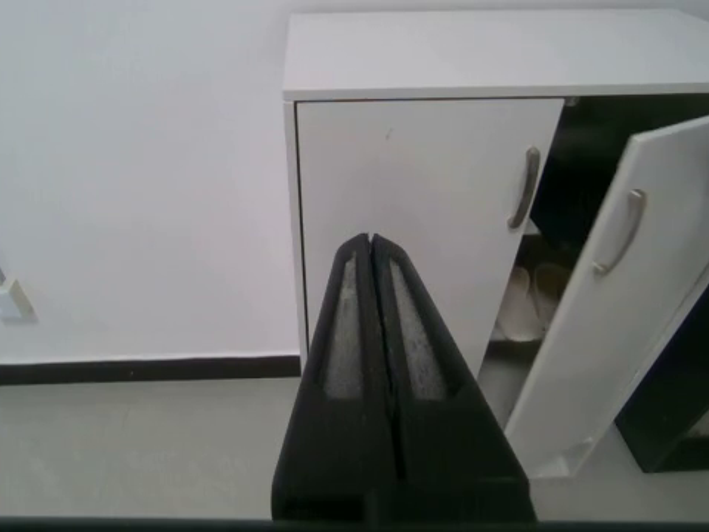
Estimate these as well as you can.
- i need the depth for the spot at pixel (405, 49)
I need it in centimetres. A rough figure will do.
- It's 46 cm away.
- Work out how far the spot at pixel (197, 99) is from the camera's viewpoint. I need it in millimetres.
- The spot at pixel (197, 99) sits about 638 mm away.
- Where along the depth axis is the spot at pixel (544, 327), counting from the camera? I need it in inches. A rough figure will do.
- 28 in from the camera.
